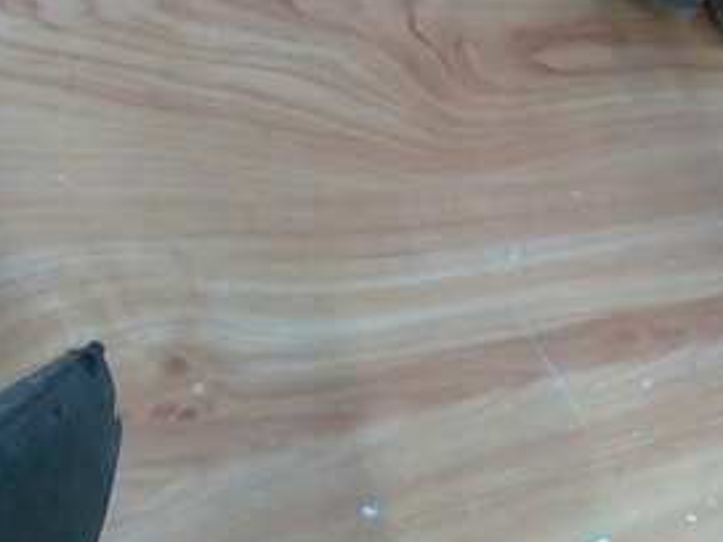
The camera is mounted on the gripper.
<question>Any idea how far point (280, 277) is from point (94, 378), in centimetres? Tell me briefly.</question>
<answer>The Euclidean distance from point (280, 277) to point (94, 378) measures 14.3 centimetres.</answer>
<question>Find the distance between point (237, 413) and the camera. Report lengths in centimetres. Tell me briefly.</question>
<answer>Point (237, 413) has a depth from the camera of 26.7 centimetres.</answer>
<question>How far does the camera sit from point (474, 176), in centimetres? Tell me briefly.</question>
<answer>The range from the camera to point (474, 176) is 32.7 centimetres.</answer>
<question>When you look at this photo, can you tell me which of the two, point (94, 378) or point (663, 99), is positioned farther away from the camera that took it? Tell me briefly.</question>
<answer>Of point (94, 378) and point (663, 99), the one sitting further away is point (663, 99).</answer>
